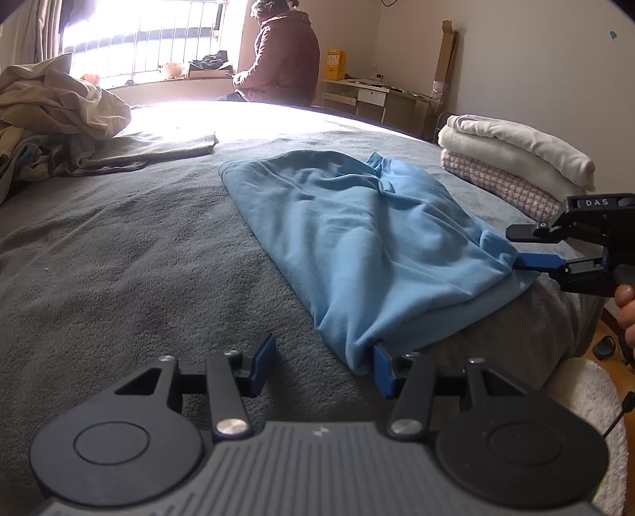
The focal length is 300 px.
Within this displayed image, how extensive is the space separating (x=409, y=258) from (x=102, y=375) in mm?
226

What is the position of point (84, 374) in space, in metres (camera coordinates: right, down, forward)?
(-0.131, 0.057, 0.120)

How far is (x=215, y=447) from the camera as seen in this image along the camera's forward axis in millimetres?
57

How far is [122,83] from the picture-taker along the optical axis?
1.89 metres

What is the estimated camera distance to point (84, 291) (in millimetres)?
164

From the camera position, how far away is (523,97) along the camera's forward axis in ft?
4.22

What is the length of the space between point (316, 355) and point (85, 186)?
420mm

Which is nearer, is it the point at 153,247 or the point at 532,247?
the point at 153,247

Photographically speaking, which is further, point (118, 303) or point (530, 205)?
point (530, 205)

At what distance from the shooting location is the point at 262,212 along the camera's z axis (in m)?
0.26

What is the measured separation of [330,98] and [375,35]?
2.910 ft

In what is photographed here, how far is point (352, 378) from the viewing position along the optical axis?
0.15 meters

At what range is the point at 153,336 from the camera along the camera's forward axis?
0.501 feet

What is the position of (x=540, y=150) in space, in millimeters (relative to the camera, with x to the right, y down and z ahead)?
(368, -204, 361)

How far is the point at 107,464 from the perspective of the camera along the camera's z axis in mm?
41

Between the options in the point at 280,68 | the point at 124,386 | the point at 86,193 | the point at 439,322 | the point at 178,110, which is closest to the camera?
the point at 124,386

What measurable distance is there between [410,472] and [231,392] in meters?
0.05

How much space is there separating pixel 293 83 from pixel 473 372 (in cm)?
158.7

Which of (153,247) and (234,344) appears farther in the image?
(153,247)

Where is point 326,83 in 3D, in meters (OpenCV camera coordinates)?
(0.057, -1.608, 2.148)

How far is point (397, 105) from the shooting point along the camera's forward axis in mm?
1784

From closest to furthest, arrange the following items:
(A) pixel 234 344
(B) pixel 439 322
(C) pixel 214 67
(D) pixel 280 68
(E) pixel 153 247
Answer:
(A) pixel 234 344 → (B) pixel 439 322 → (E) pixel 153 247 → (D) pixel 280 68 → (C) pixel 214 67

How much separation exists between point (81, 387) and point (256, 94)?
1.54 m
